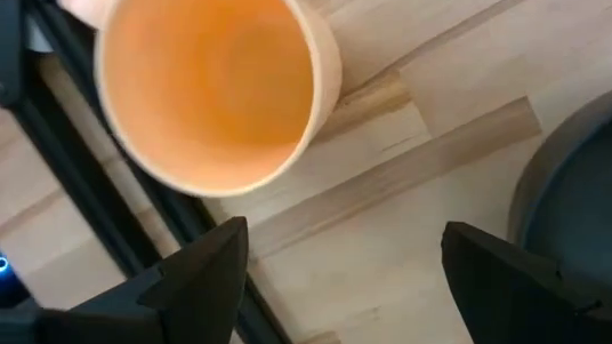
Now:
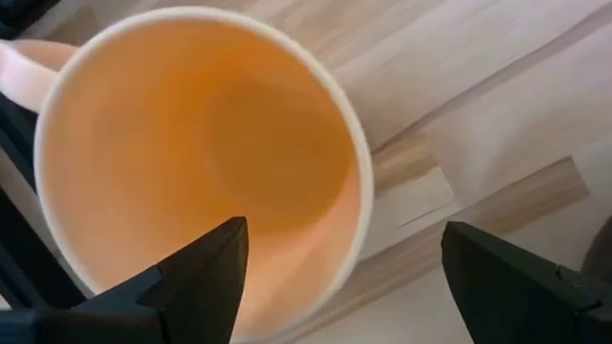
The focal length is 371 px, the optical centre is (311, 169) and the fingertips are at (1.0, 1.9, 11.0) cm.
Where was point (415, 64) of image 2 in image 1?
[396, 12]
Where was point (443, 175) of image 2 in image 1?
[417, 109]
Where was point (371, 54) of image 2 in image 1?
[360, 2]
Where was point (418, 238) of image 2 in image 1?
[395, 162]
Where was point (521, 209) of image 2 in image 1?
[482, 142]
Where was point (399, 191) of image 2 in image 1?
[379, 121]
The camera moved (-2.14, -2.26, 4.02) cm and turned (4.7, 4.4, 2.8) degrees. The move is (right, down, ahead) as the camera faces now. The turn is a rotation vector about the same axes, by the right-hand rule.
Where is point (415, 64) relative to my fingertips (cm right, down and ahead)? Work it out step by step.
In image 1: (396, 12)
Lens distortion: small
With the camera's turn undone = (396, 12) rotated by (-4.7, -4.4, -2.8) degrees = (358, 46)
Shift in x = 358 - 415 = -57 px
Pixels from centre = 358 - 311 = 47 px
Depth = (focal length * move right - pixels from centre * move ahead) / shift = (371 * (-2.14) - 47 * 4.02) / (-57) = (-793.94 - 188.94) / (-57) = -982.88 / (-57) = 17.2 cm
Right of the camera = (x - centre x) * depth / focal length = (415 - 311) * 17.2 / 371 = 4.8 cm
Down from the camera = (y - centre y) * depth / focal length = (64 - 169) * 17.2 / 371 = -4.9 cm
From the fingertips = (right, down, depth) - fingertips = (4.8, -4.9, 17.2) - (1.0, 1.9, 11.0) = (3.8, -6.8, 6.2) cm
Is that point where the fingertips would close? no
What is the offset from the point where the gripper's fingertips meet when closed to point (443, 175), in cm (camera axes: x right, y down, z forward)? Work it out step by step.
In image 1: (417, 109)
Lens distortion: small
With the camera's turn undone = (417, 109) rotated by (-4.7, -4.4, -2.8) degrees = (384, 136)
Shift in x = 384 - 443 = -59 px
Pixels from centre = 384 - 311 = 73 px
Depth = (focal length * move right - pixels from centre * move ahead) / shift = (371 * (-2.14) - 73 * 4.02) / (-59) = (-793.94 - 293.46) / (-59) = -1087.4 / (-59) = 18.4 cm
Right of the camera = (x - centre x) * depth / focal length = (443 - 311) * 18.4 / 371 = 6.5 cm
Down from the camera = (y - centre y) * depth / focal length = (175 - 169) * 18.4 / 371 = 0.3 cm
From the fingertips = (right, down, depth) - fingertips = (6.5, 0.3, 18.4) - (1.0, 1.9, 11.0) = (5.5, -1.6, 7.4) cm
Is that point where the fingertips would close? no
